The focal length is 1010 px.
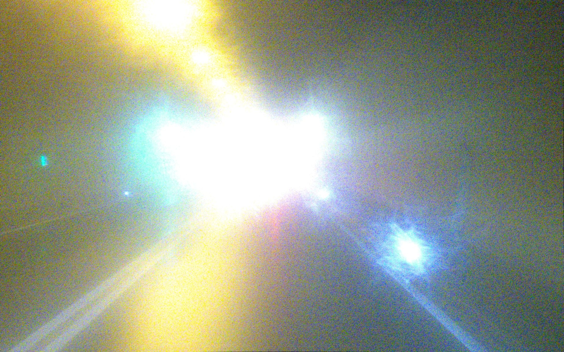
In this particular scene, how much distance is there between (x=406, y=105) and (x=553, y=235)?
1453 cm

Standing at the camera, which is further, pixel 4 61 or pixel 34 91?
pixel 34 91

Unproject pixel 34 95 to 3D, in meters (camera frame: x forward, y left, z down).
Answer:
(28.57, 6.97, -2.18)

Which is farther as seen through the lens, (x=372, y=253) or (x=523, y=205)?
(x=372, y=253)

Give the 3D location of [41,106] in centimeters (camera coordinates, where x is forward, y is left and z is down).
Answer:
(2967, 703, -195)

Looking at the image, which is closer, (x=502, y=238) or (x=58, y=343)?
(x=58, y=343)

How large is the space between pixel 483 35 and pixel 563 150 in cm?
415

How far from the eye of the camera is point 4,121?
85.3 ft

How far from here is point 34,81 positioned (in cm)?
2844

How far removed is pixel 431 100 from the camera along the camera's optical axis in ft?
71.7

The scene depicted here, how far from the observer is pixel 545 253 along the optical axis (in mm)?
11980

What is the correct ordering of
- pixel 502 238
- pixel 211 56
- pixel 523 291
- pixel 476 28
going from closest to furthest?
1. pixel 523 291
2. pixel 502 238
3. pixel 476 28
4. pixel 211 56

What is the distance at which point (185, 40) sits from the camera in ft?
90.6

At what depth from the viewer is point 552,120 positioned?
12249 mm

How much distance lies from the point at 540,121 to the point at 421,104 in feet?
35.5

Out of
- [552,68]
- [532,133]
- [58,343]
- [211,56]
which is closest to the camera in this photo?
[58,343]

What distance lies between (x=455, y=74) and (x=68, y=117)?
1770 cm

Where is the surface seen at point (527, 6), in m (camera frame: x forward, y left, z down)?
(12.51, -3.07, -2.05)

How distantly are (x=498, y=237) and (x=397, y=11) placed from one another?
7928 mm

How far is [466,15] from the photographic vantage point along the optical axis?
16.4m

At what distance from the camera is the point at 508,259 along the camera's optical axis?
13.8m

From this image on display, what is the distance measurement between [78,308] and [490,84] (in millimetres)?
8173

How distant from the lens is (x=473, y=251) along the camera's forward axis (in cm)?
1591
